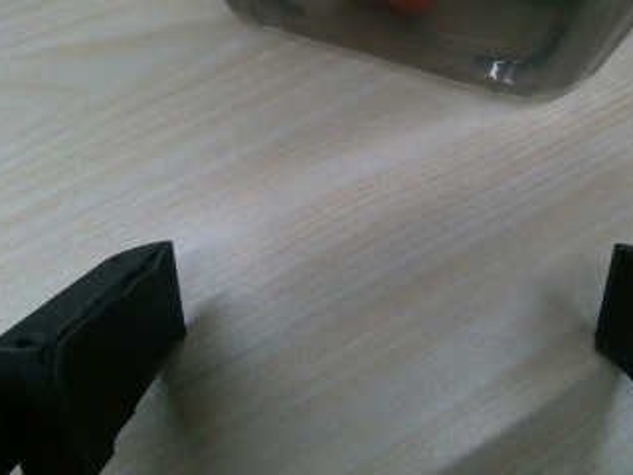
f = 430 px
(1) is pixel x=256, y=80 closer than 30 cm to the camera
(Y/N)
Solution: Y
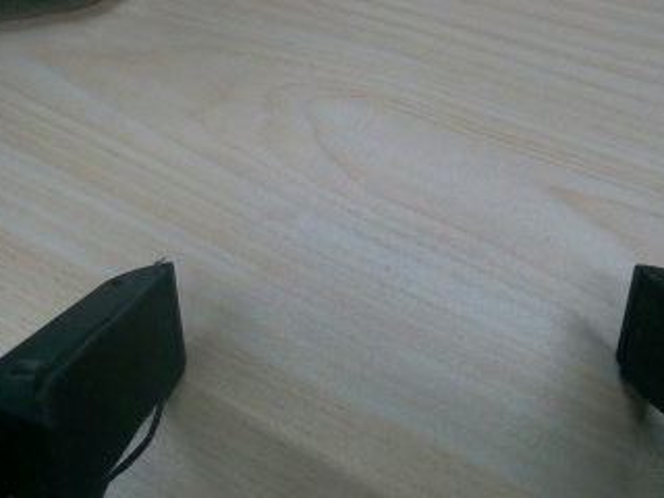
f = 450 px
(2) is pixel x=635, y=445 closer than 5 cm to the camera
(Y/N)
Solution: N
